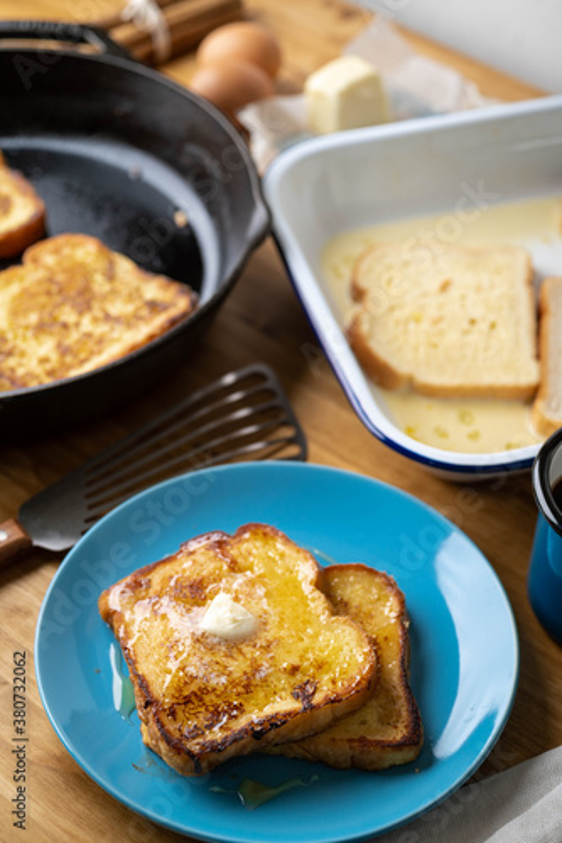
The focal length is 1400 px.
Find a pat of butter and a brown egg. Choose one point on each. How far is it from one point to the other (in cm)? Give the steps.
Pat of butter: pixel (345, 96), depth ~ 88.4 cm
Brown egg: pixel (232, 85), depth ~ 90.9 cm
Difference in the image plane ~ 7.3 cm
Depth difference = 90.9 - 88.4 = 2.5 cm
Distance = sqrt(difference in the image plane**2 + depth difference**2) = sqrt(7.3**2 + 2.5**2) = 7.7 cm
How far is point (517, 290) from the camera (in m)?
0.79
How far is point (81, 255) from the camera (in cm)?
80.3
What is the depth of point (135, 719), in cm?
59.9
